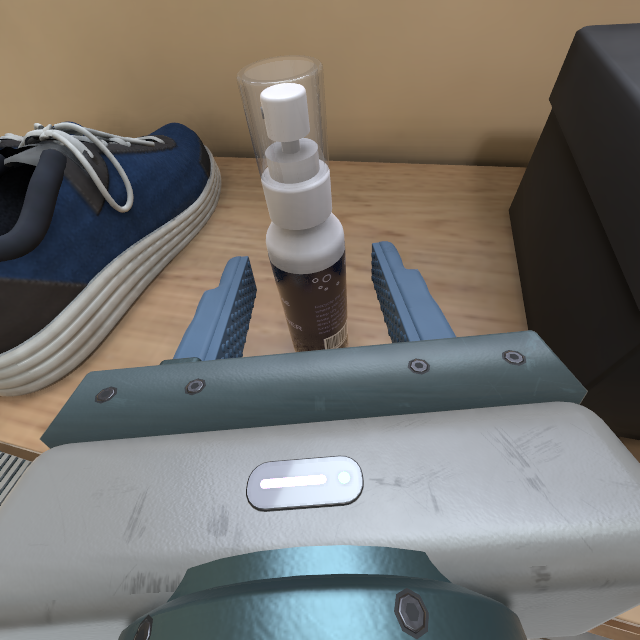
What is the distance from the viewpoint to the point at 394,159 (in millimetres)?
357

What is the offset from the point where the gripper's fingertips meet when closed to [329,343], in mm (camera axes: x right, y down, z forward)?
(9, 39, 10)

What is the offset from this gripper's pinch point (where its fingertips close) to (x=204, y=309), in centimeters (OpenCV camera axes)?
(-3.9, 2.2, -4.0)

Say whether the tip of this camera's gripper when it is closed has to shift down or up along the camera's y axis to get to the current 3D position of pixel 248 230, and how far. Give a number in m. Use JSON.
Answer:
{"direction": "up", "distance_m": 0.055}

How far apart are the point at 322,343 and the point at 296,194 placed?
0.083 meters

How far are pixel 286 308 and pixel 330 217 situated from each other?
0.163 ft

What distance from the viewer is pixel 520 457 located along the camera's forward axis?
2.08 inches

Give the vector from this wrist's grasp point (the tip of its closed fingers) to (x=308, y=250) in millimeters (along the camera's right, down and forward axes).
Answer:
(0, 0, -38)

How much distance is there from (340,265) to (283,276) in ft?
0.080

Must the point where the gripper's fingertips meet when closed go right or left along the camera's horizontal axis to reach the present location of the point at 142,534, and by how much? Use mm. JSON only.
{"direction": "left", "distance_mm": 23}

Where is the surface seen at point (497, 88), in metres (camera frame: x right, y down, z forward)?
(0.157, -0.205, 0.287)

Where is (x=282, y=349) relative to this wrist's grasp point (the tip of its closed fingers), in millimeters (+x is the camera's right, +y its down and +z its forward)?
(-21, 46, 51)

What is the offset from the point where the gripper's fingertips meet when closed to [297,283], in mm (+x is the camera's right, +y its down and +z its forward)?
(-5, 11, -27)

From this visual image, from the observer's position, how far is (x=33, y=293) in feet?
0.615

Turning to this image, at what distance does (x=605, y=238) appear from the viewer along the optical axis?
140 mm

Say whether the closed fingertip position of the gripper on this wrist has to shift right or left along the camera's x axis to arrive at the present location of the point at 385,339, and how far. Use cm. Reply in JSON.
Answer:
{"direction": "right", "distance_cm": 4.7}

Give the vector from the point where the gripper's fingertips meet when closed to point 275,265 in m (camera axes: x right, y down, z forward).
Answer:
(-0.014, 0.004, -0.027)

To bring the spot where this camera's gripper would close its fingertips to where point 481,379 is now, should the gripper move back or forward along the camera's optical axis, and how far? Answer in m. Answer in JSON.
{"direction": "back", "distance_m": 0.094}

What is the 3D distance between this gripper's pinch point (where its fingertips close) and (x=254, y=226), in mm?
159

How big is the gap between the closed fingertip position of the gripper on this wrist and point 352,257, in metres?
0.107
